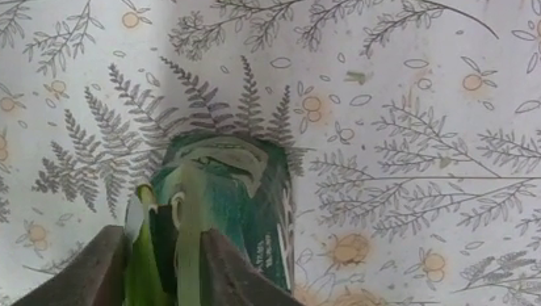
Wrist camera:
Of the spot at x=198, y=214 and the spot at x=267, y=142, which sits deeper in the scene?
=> the spot at x=267, y=142
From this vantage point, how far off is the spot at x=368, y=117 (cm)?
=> 31 centimeters
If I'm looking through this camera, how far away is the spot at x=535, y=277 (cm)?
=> 33 centimeters
